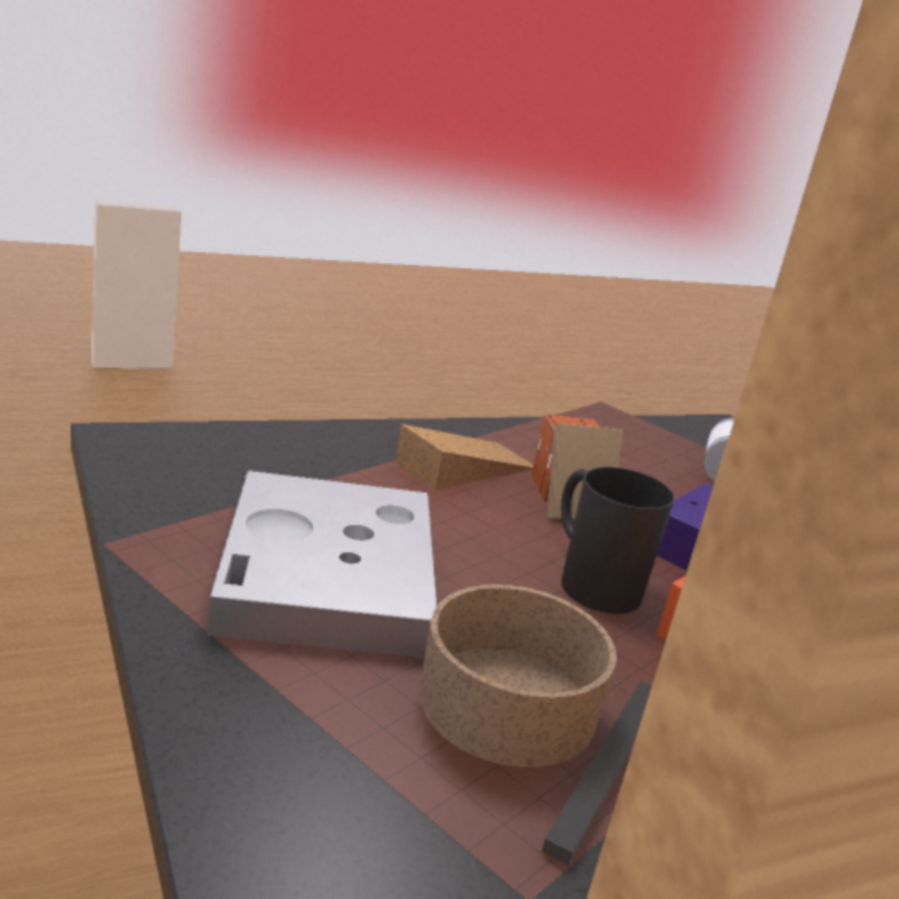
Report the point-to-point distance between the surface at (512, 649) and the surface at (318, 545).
7 in
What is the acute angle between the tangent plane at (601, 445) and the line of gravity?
25 deg
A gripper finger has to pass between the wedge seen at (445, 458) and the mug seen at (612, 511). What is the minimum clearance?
5 in
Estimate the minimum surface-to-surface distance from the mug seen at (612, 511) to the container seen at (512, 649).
4 in
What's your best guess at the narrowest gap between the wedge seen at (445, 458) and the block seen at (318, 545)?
3 in
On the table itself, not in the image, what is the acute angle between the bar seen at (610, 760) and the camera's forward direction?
23 deg
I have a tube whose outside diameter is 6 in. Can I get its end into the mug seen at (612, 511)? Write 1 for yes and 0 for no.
0
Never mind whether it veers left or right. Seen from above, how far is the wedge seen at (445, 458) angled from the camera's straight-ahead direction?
47 deg
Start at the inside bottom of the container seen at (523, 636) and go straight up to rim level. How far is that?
2 in
